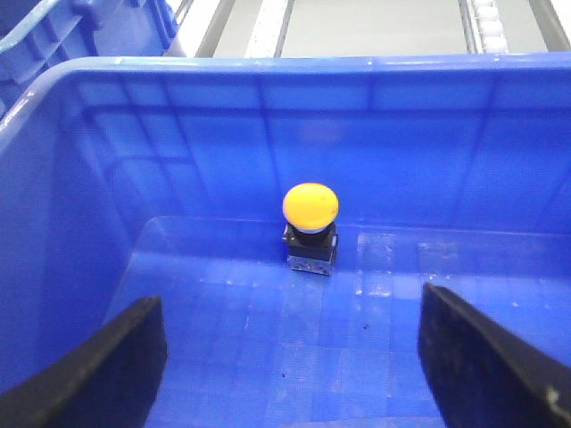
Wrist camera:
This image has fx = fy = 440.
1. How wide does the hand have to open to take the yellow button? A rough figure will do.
I'd put it at 38 millimetres.
